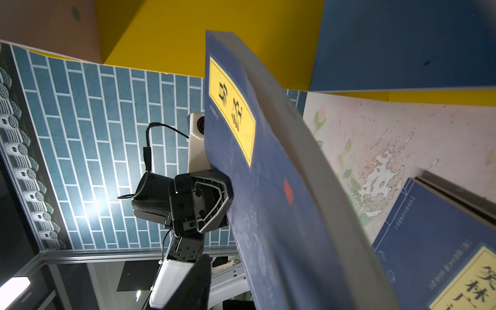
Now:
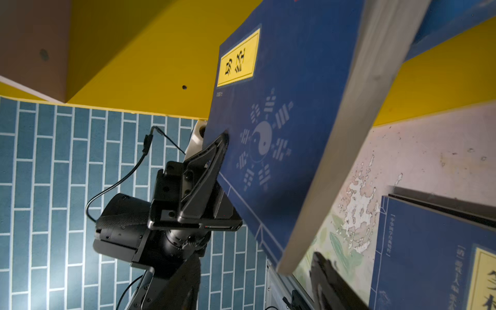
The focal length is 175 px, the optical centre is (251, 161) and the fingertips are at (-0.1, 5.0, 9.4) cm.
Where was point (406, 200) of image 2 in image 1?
[431, 187]
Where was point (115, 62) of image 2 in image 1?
[142, 14]
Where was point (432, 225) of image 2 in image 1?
[448, 216]
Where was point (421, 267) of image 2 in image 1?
[423, 245]
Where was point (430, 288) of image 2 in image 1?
[425, 261]
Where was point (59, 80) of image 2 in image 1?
[93, 39]
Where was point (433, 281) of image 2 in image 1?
[430, 258]
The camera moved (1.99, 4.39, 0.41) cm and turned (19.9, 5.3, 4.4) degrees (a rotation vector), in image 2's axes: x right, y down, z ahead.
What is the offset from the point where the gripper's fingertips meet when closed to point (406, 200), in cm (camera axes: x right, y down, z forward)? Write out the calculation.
In image 1: (431, 187)
Lens distortion: small
With the camera's turn undone = (431, 187) rotated by (-19.9, -5.3, -4.4) degrees = (420, 235)
Disparity in y = 235 - 200 = 35 px
Pixels from centre = 235 - 161 = 74 px
Depth = (focal length * move down - pixels from centre * move ahead) / disparity = (175 * 4.39 - 74 * 0.41) / 35 = (768.25 - 30.34) / 35 = 737.91 / 35 = 21.1 cm
Right of the camera ~ 18.6 cm
Down from the camera ~ 4.3 cm
Offset = (right, down, depth) - fingertips = (18.6, 4.3, 21.1) - (-0.1, 5.0, 9.4) = (18.7, -0.7, 11.7) cm
Between the fingers? no
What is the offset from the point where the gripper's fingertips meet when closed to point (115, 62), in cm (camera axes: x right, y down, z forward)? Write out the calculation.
In image 1: (142, 14)
Lens distortion: small
With the camera's turn undone = (142, 14) rotated by (-19.9, -5.3, -4.4) degrees = (134, 99)
Disparity in y = 99 - 62 = 37 px
Pixels from centre = 99 - 161 = -62 px
Depth = (focal length * move down - pixels from centre * move ahead) / disparity = (175 * 4.39 - (-62) * 0.41) / 37 = (768.25 - (-25.42)) / 37 = 793.67 / 37 = 21.5 cm
Right of the camera ~ -16.8 cm
Down from the camera ~ -11.5 cm
Offset = (right, down, depth) - fingertips = (-16.8, -11.5, 21.5) - (-0.1, 5.0, 9.4) = (-16.7, -16.5, 12.1) cm
Between the fingers? no
